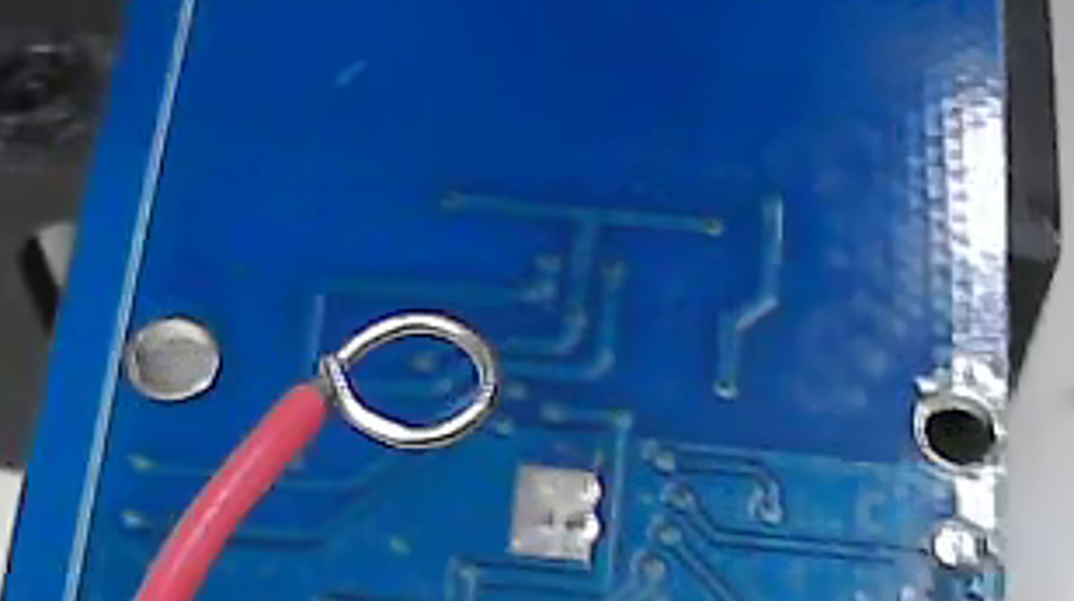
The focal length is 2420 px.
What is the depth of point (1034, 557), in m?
0.283
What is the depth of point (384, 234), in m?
0.226
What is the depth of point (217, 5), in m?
0.238
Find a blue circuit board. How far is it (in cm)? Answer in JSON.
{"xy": [613, 81], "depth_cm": 23.2}
